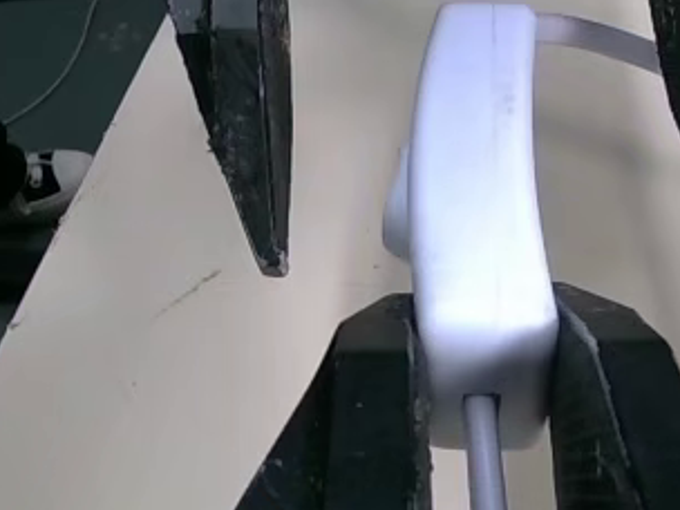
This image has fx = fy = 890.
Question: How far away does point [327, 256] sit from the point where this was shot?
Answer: Roughly 22.3 centimeters

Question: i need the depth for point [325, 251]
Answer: Roughly 22.5 centimeters

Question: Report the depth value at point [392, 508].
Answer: Roughly 6.4 centimeters

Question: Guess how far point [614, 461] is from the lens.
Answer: Roughly 6.7 centimeters

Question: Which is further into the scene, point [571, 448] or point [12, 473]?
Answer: Point [12, 473]

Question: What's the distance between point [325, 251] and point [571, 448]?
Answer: Roughly 15.1 centimeters

